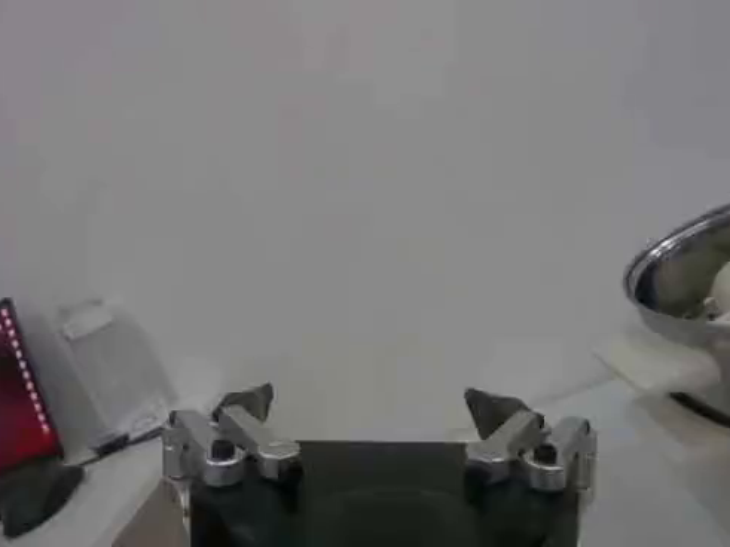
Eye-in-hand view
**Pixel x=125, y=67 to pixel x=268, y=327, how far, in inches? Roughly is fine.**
approx 16 in

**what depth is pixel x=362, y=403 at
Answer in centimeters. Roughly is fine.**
The depth is 72 cm.

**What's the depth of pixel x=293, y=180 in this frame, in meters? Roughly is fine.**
I'd say 0.66 m.

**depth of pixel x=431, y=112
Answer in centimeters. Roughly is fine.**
Somewhere near 62 cm.

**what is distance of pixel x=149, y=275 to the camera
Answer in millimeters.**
It's roughly 704 mm from the lens.

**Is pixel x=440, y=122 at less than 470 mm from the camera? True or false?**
False.

